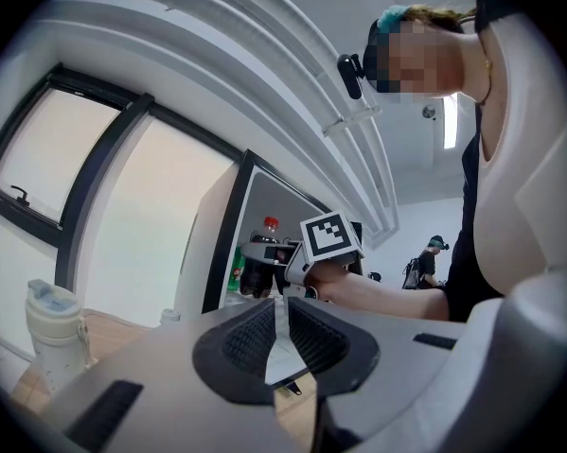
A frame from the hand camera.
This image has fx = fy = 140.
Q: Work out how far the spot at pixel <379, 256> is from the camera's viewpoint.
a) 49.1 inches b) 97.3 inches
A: b)
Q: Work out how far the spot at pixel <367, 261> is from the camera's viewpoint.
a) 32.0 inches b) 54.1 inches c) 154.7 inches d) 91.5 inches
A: d)
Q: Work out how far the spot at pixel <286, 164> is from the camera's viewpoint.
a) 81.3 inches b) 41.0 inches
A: b)
